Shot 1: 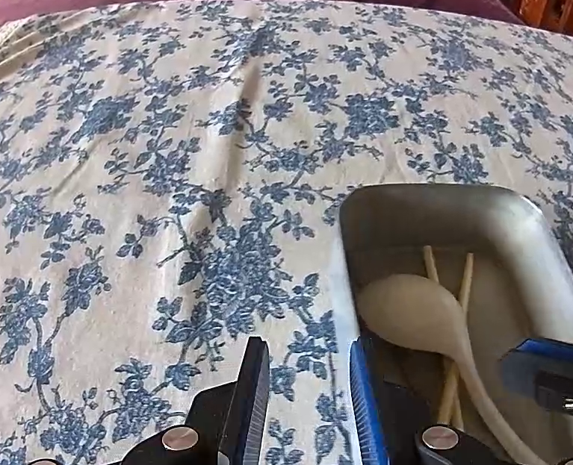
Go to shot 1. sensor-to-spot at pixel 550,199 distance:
32 centimeters
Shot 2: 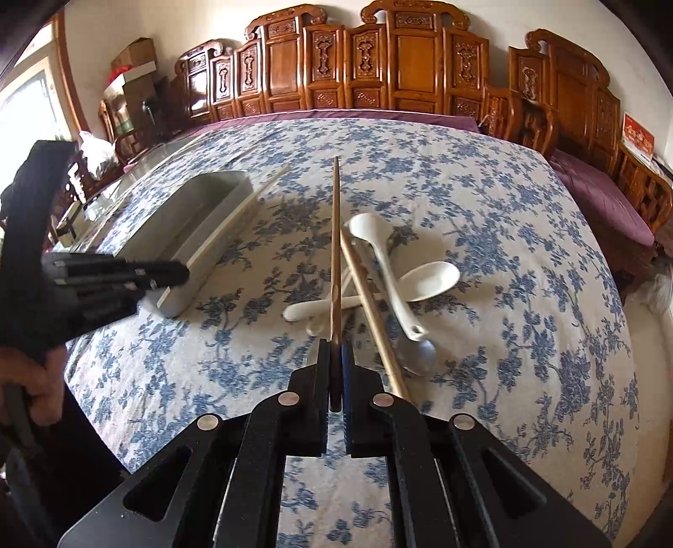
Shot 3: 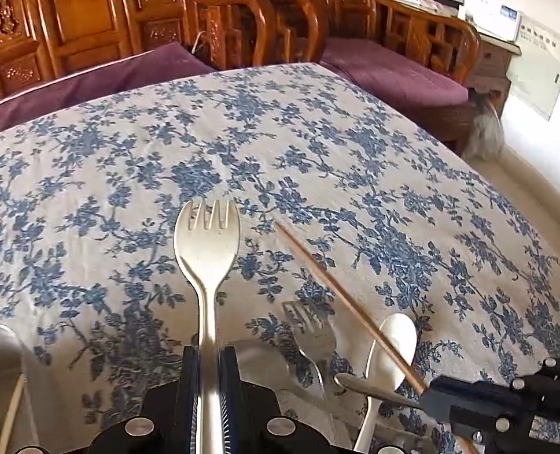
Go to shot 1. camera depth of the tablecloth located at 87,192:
31 centimeters
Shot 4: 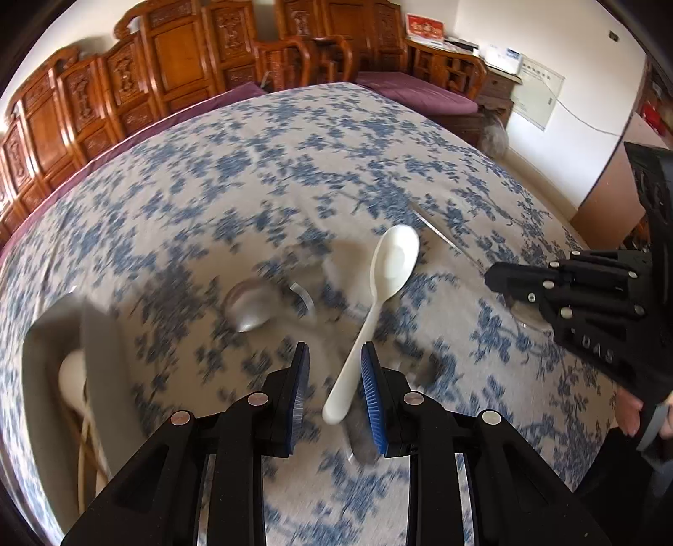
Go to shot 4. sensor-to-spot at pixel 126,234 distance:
23 centimeters
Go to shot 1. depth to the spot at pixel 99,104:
39 centimeters
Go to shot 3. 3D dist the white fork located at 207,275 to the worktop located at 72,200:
26 centimeters
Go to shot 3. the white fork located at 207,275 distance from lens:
14 centimeters
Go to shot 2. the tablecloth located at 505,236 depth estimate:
26 centimeters
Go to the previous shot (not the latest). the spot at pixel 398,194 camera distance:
37 centimeters
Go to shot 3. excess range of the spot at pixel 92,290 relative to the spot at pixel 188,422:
17 centimeters
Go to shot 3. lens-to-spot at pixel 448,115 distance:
104 centimeters
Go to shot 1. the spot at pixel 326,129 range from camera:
37 centimeters
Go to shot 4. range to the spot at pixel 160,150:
33 centimeters
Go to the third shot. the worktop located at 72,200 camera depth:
32 centimeters
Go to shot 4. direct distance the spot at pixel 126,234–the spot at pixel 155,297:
12 centimeters
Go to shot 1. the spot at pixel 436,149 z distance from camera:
36 centimeters
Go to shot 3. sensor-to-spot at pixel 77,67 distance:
93 centimeters
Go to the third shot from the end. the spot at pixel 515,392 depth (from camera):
16 centimeters
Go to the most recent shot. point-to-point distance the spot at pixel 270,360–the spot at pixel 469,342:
14 centimeters
